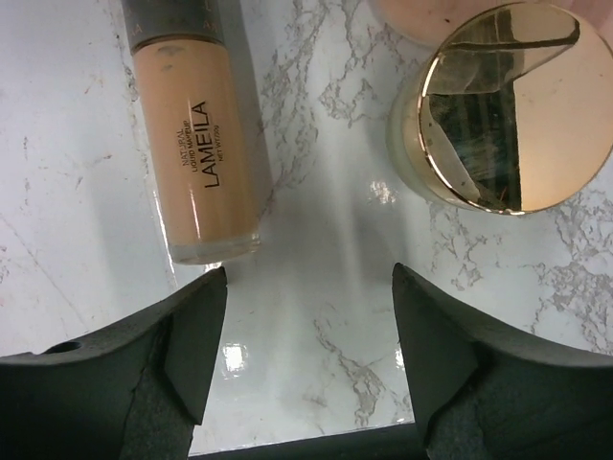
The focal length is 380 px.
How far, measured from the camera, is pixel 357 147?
0.146 m

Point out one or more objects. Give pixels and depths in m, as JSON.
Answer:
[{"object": "gold-rimmed compact", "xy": [508, 119], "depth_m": 0.099}, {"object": "marble table", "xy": [335, 231], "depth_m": 0.150}, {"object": "peach-tan tube", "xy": [196, 163], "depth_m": 0.117}]

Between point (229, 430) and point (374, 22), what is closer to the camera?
point (374, 22)

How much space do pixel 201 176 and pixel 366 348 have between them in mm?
96

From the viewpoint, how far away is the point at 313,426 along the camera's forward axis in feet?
0.532

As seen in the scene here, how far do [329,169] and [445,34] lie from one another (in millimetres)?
61

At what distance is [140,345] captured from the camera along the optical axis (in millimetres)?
78

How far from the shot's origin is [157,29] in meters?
0.114

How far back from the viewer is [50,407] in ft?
0.171

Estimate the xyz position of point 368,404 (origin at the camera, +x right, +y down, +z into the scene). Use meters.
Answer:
(0.024, 0.074, 0.161)

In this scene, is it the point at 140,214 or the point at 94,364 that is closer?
the point at 94,364

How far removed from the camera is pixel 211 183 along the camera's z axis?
0.119 m

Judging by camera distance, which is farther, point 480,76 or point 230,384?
point 230,384

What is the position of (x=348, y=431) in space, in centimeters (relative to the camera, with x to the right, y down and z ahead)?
(1.6, 8.7, 16.2)

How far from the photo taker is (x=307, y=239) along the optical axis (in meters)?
0.151

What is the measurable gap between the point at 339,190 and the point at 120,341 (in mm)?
95

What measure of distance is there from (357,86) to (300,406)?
13.4cm

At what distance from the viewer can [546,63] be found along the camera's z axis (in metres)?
0.097
